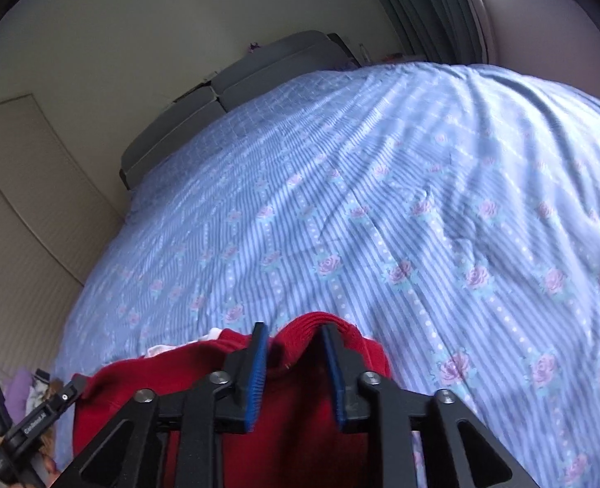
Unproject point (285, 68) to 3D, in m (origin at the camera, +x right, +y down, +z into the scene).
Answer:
(-0.086, -1.113, 1.323)

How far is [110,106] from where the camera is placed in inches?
54.89

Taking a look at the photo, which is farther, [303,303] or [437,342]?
[303,303]

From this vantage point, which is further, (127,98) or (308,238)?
(127,98)

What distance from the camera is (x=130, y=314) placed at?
32.9cm

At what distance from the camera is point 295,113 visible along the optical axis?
0.73 metres

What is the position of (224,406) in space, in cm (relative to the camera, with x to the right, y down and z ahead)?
(-2.3, 5.0, 6.3)

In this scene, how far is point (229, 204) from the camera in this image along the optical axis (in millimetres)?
388

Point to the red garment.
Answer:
[126, 389]

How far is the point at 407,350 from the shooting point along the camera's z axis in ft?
0.47

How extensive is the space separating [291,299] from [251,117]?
1.09m

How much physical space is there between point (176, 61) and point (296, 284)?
80.90 inches

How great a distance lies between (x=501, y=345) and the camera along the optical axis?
0.361ft

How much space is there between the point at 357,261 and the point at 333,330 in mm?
112

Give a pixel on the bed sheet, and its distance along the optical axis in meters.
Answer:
(414, 225), 0.206 meters

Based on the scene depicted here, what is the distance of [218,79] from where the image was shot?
1.41m

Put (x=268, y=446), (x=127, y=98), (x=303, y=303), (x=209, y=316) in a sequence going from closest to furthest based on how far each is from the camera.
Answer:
(x=268, y=446) → (x=303, y=303) → (x=209, y=316) → (x=127, y=98)

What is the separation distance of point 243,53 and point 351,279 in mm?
1975

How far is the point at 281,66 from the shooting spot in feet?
4.34
